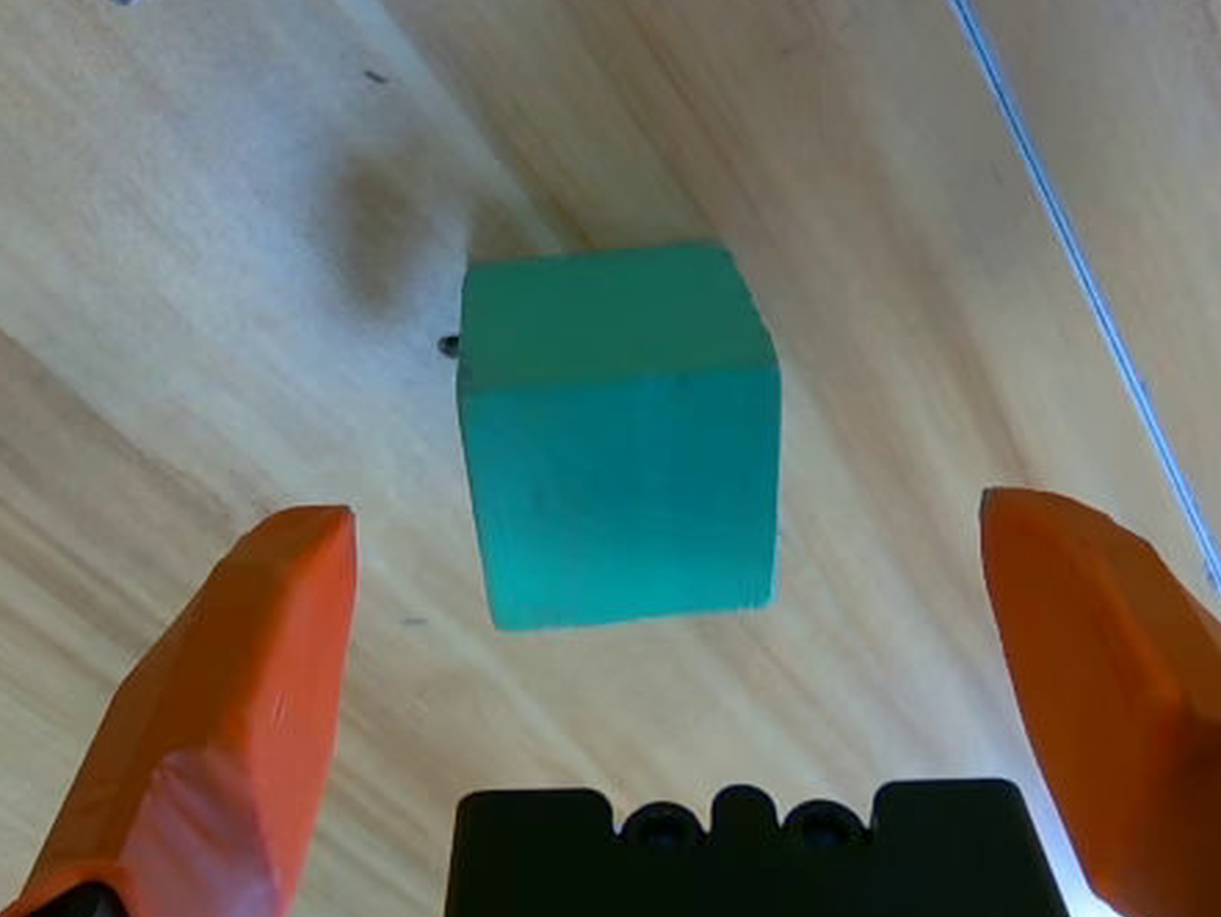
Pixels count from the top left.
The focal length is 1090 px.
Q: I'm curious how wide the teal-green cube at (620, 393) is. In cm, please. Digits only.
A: 4.0
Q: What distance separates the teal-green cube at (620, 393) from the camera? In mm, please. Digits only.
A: 134
